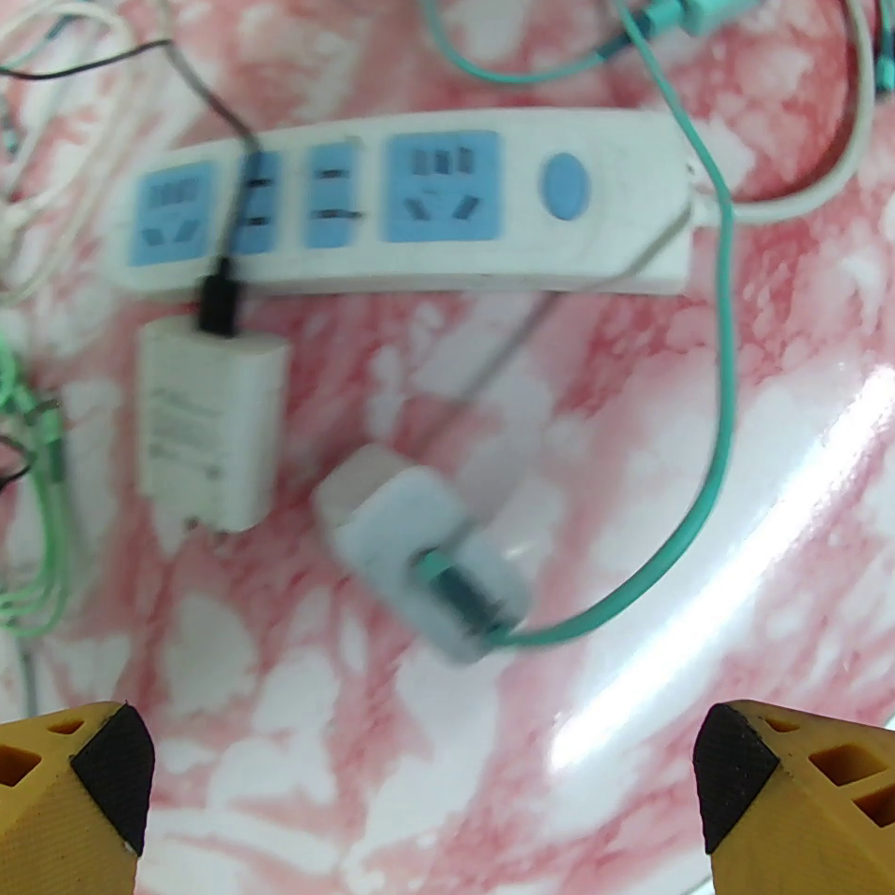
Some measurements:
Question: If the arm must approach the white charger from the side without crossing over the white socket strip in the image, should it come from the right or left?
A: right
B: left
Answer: B

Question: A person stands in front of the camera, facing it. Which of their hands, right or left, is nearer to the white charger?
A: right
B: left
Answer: A

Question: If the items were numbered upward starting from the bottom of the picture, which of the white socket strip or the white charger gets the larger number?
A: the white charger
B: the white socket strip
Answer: B

